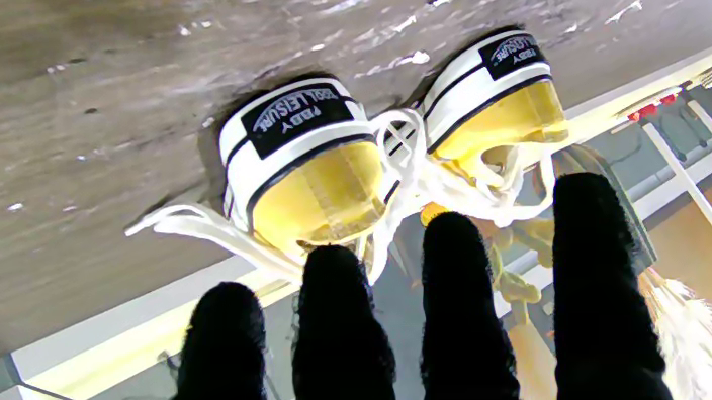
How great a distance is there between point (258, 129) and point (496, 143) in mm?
140

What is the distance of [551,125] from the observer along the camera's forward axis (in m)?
0.290

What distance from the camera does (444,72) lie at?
0.300m

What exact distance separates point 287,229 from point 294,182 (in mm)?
24

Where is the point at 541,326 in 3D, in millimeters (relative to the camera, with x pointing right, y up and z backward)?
(205, -140, -593)

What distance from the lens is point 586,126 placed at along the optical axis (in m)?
0.694

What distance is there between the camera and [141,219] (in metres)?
0.305

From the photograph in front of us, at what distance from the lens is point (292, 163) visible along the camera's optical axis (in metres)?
0.228

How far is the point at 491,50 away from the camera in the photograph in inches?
11.15

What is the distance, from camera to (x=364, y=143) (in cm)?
23.5

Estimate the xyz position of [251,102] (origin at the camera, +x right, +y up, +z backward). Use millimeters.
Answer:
(-42, 40, -233)

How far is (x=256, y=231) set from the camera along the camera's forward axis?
252 mm

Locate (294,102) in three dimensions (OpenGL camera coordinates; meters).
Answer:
(-0.024, 0.040, -0.229)

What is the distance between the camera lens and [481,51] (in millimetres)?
285
